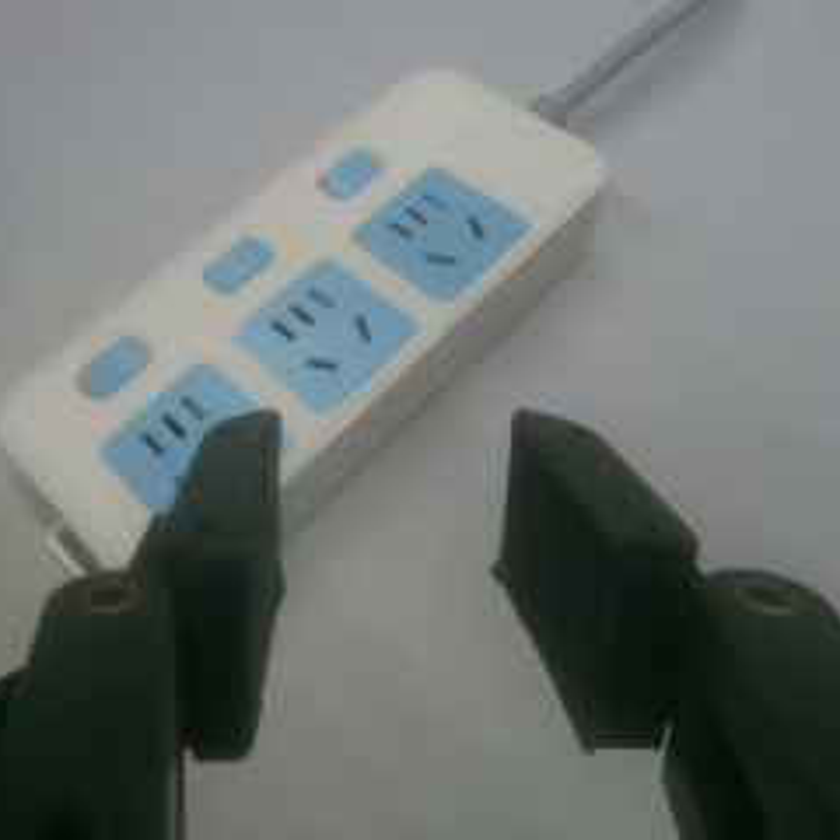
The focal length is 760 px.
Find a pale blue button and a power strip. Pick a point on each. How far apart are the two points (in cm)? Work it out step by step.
Pale blue button: pixel (120, 358), depth ≈ 18.8 cm
Power strip: pixel (316, 316), depth ≈ 18.8 cm
Offset across the image ≈ 4.9 cm
Depth offset = 18.8 - 18.8 = 0.0 cm
Total distance = √(offset across the image² + depth offset²) = √(4.9² + 0.0²) = 4.9 cm
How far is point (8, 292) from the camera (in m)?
0.24
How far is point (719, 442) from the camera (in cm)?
19.5
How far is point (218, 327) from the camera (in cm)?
19.0
